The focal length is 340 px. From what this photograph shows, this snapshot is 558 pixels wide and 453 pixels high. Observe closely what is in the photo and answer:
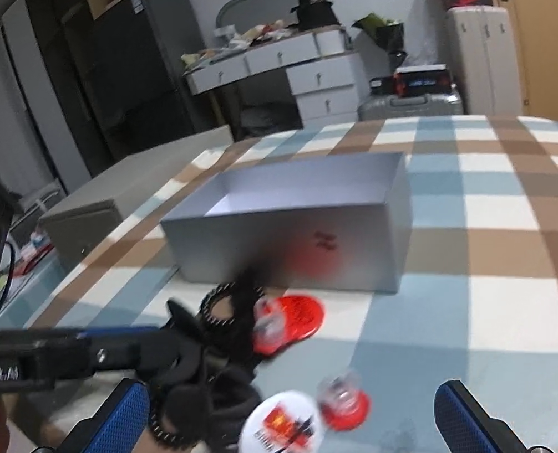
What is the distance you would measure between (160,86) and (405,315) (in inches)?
85.47

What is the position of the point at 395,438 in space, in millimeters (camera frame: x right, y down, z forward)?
(52, 92, 124)

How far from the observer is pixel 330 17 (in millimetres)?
1546

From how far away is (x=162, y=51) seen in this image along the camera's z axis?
1.822 metres

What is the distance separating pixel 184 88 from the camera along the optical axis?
1.981 metres

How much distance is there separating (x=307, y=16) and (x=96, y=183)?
4.611 ft

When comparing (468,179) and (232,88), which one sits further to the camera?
(232,88)

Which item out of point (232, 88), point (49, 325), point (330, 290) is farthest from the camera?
point (232, 88)

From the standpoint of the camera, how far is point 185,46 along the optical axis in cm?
200.2

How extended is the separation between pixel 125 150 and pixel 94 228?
6.932 ft

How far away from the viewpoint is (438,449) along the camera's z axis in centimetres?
11.1

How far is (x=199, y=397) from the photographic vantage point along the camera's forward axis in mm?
131

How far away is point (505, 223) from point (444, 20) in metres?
1.998

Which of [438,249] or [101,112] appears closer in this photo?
[438,249]

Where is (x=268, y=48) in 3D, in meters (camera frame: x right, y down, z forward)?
(-0.065, -0.951, 1.637)

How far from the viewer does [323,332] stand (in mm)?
197

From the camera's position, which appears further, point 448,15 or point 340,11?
point 340,11

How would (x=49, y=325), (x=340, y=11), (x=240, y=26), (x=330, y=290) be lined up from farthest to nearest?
(x=240, y=26)
(x=340, y=11)
(x=49, y=325)
(x=330, y=290)

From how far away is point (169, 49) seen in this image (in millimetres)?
1865

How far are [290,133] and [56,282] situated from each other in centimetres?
74.6

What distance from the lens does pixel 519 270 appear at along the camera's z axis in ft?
0.617

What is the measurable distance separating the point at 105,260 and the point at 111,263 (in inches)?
0.83

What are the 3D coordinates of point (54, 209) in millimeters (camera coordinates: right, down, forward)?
(-558, -65, 721)
